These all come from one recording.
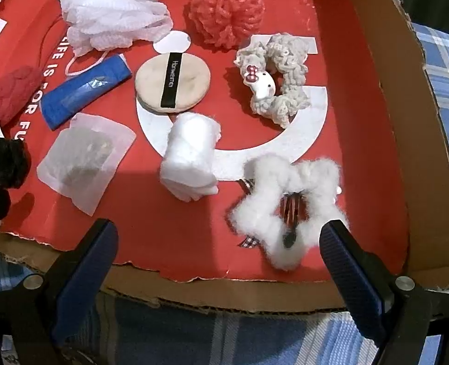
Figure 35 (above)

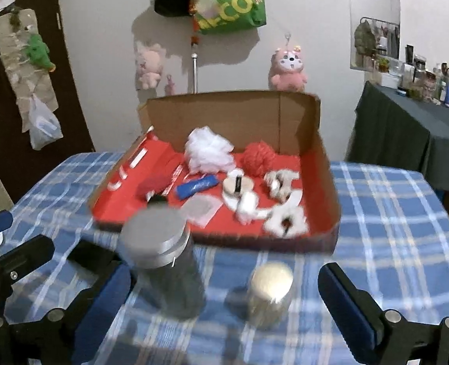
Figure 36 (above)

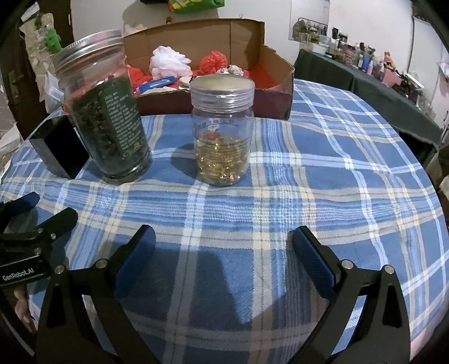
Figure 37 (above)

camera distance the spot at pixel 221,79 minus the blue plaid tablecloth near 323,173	-47 mm.
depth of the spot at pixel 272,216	118 mm.
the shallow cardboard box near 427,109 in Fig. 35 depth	104 mm.
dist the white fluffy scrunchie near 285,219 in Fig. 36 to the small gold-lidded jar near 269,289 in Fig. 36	168 mm.
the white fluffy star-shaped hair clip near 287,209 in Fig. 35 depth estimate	153 mm.
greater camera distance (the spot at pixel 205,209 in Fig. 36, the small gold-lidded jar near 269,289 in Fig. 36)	The spot at pixel 205,209 in Fig. 36.
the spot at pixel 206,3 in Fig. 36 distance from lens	851 mm.
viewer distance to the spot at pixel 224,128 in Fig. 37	102 mm.
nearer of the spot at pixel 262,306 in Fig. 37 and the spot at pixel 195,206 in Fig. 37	The spot at pixel 262,306 in Fig. 37.
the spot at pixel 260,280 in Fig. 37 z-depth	89 mm.
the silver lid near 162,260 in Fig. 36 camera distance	172 mm.
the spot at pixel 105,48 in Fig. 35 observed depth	201 mm.
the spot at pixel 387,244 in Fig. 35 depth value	131 mm.
